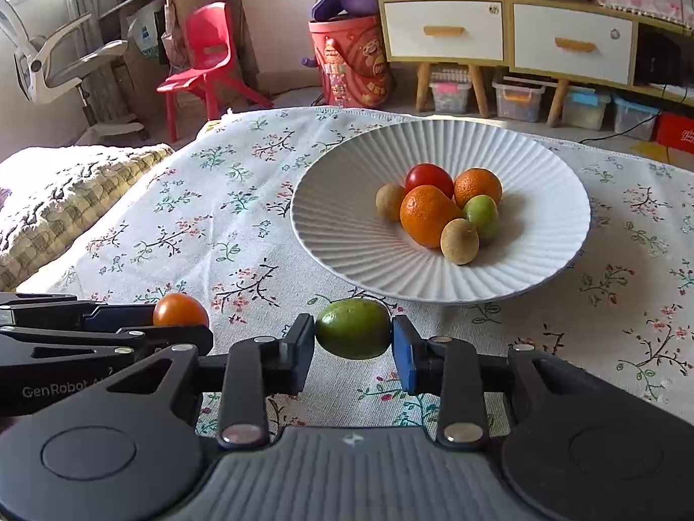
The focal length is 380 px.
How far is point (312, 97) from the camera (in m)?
1.406
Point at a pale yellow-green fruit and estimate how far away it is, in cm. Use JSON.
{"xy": [460, 238], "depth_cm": 21.3}
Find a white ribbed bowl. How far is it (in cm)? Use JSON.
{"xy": [336, 224], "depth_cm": 25.2}
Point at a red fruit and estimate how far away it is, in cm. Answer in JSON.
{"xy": [423, 174], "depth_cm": 26.4}
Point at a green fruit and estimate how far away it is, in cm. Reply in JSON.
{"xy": [353, 329], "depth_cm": 13.2}
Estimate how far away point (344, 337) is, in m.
0.132
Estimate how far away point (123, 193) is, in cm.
41.3
